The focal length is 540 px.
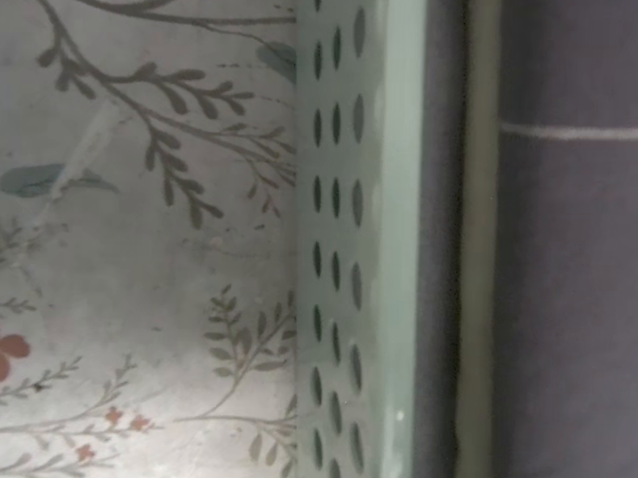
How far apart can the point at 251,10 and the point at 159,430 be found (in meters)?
0.105

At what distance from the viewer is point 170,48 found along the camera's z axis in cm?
13.8

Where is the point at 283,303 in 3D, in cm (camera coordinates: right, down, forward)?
(-0.9, 1.6, 15.5)

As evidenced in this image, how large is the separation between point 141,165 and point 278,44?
0.151ft

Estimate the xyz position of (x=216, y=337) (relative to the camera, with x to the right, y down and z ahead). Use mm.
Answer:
(-26, 24, 151)

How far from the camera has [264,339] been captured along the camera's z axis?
6.10 inches

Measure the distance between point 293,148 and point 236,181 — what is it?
1.8 cm

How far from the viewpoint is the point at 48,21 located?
0.426 ft

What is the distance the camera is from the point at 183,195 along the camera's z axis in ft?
0.471

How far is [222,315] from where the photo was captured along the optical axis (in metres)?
0.150

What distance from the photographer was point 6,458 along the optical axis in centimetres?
13.9

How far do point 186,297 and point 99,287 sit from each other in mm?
20

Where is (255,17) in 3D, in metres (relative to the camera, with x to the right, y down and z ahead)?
(-0.016, -0.055, 0.144)

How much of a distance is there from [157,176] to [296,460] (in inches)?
3.33

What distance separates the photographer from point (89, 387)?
142 millimetres

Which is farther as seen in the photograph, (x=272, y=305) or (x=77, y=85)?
(x=272, y=305)

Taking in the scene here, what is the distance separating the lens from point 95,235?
0.454 feet

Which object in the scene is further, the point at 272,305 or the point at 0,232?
the point at 272,305

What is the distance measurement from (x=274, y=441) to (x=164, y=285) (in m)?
0.052

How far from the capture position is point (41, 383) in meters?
0.139
